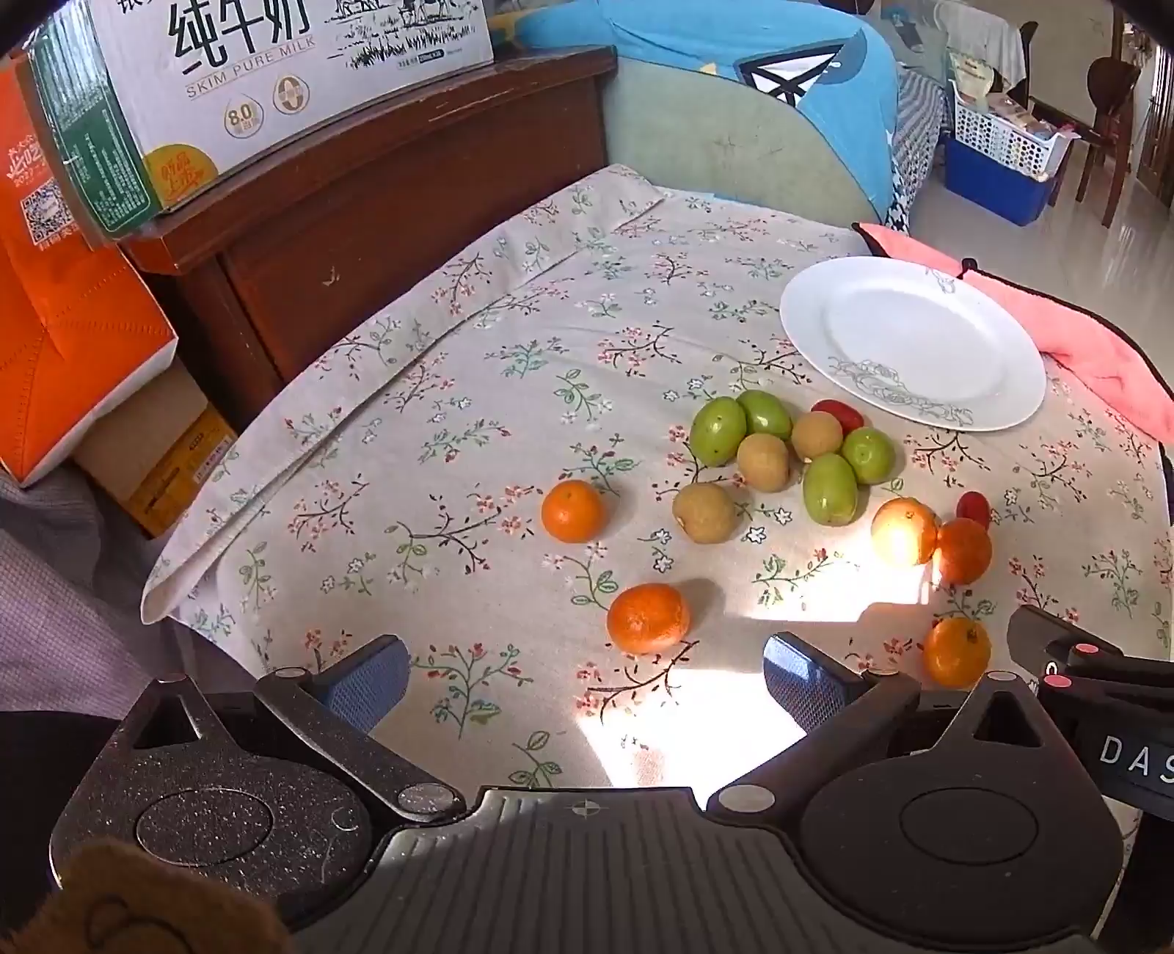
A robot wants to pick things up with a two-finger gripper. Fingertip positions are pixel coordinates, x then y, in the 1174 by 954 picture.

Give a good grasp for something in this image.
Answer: [[694, 576], [707, 479]]

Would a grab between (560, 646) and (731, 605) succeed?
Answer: Yes

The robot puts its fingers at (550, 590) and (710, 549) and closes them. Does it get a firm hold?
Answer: No

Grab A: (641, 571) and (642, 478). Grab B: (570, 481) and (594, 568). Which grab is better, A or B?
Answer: B

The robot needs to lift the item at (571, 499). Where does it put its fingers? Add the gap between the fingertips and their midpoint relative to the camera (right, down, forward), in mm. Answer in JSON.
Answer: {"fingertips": [[544, 570], [602, 479]], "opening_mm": 58, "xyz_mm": [-7, 7, 264]}

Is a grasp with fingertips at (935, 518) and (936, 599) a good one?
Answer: Yes

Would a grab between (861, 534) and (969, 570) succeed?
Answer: No

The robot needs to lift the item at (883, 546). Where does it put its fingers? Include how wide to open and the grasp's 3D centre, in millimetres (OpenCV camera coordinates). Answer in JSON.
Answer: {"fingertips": [[853, 540], [993, 575]], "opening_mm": 80, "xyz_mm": [162, 24, 227]}

